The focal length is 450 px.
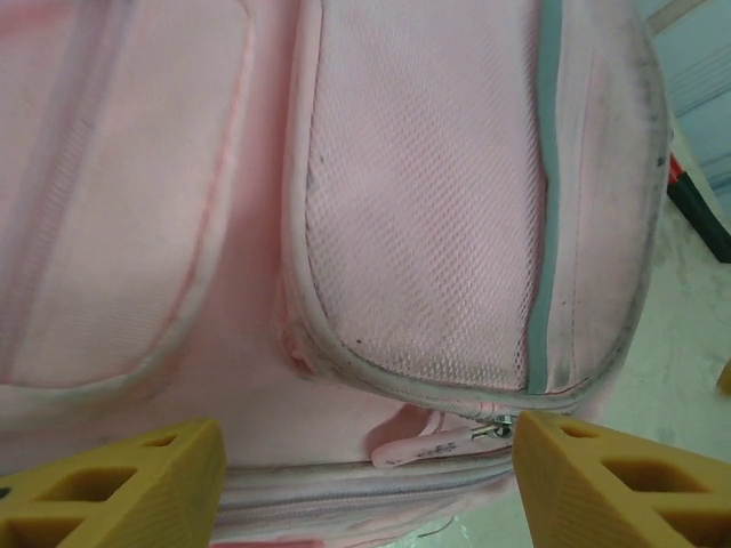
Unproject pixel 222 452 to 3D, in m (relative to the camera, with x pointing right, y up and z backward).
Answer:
(-0.030, -0.039, -0.095)

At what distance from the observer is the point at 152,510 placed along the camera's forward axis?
66 millimetres

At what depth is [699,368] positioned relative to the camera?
399 mm

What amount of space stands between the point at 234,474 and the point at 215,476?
28 mm

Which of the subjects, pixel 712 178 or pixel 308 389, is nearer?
pixel 308 389

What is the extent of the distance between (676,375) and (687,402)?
0.023 meters

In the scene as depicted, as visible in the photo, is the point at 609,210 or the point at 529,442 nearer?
the point at 529,442

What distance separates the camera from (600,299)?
6.52 inches

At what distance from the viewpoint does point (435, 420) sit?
0.460 ft

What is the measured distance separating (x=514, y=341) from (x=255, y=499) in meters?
0.089

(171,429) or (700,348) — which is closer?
(171,429)

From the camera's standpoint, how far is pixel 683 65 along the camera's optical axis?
1.827 feet

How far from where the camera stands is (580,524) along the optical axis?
0.067 meters

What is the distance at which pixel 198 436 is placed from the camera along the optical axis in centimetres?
8.2

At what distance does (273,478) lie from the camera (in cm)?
12.0

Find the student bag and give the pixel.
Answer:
(424,218)

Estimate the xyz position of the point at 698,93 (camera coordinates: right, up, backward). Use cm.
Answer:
(42.6, 22.5, -55.6)

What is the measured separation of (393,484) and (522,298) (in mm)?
72
